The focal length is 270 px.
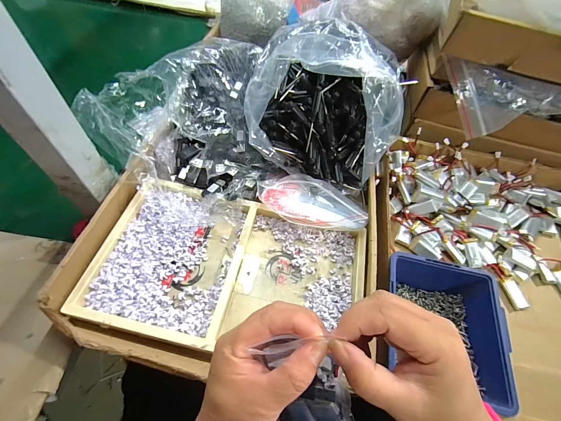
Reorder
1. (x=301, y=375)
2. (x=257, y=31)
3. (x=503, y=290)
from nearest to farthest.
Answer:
1. (x=301, y=375)
2. (x=503, y=290)
3. (x=257, y=31)

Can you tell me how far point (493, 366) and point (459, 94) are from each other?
13.72 inches

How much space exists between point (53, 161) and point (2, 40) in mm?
114

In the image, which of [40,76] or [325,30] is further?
[325,30]

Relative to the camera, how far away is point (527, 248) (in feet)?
1.310

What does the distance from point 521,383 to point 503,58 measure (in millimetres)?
410

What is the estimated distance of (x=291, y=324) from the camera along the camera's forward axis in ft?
0.590

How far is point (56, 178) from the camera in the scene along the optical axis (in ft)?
1.017

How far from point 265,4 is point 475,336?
2.200 ft

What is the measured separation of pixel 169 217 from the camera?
377 millimetres

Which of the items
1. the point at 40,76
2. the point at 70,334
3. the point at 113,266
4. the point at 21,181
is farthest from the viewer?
the point at 21,181

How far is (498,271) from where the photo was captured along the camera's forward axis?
0.378m

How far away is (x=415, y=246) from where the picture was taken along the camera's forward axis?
0.391 m

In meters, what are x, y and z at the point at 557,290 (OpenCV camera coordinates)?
(0.384, 0.111, 0.379)

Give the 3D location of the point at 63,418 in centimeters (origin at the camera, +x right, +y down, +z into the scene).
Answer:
(-65.5, 62.8, 82.5)

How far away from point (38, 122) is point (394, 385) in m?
0.346

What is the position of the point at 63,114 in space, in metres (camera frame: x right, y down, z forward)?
(-0.213, -0.094, 0.268)

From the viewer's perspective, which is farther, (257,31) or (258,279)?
(257,31)

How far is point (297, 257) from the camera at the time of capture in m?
0.371

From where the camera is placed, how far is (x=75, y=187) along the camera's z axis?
0.319 meters

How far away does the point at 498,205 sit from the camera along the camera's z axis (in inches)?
16.80

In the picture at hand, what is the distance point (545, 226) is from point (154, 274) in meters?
0.585
